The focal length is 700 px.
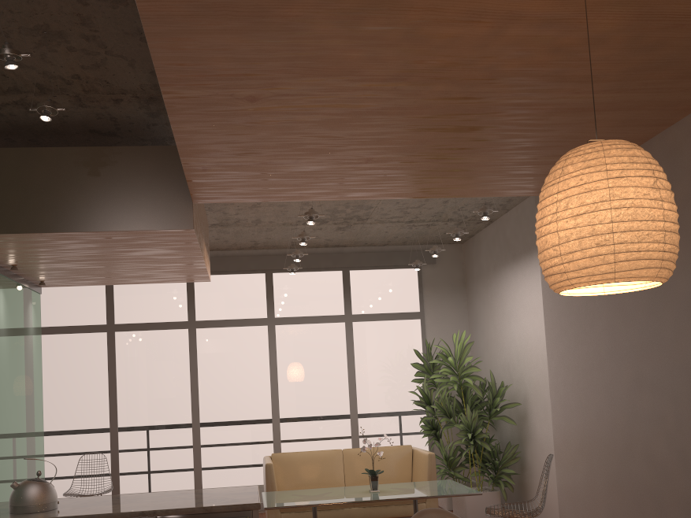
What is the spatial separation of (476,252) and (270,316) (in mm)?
2774

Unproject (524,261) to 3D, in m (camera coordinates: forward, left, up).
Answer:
(7.53, -1.90, -0.04)

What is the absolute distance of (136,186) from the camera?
4666mm

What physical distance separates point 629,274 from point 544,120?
5.84 ft

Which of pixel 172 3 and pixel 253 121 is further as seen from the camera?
pixel 253 121

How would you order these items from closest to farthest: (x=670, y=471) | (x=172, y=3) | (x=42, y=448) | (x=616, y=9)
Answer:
(x=172, y=3), (x=616, y=9), (x=670, y=471), (x=42, y=448)

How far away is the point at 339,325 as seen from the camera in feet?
29.9

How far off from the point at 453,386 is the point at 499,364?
1.12 m

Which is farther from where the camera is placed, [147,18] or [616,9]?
[616,9]

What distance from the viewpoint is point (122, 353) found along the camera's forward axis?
8.67 meters

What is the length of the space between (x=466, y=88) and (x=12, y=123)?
3177mm

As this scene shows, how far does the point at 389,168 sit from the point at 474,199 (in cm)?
332

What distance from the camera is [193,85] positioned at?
2985 mm

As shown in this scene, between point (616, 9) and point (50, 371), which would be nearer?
point (616, 9)

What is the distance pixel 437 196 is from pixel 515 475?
4263 millimetres

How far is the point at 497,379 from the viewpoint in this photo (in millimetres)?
8319

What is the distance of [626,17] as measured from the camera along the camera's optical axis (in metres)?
2.69

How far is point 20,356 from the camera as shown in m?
5.75

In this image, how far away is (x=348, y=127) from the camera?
3.55 meters

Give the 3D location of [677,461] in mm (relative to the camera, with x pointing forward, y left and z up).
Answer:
(3699, -1787, -1089)

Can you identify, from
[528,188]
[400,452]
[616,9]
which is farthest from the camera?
[400,452]

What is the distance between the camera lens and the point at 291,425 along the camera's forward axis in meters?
8.78

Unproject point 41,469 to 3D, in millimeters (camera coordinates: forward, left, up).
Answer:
(6082, 2776, -1911)
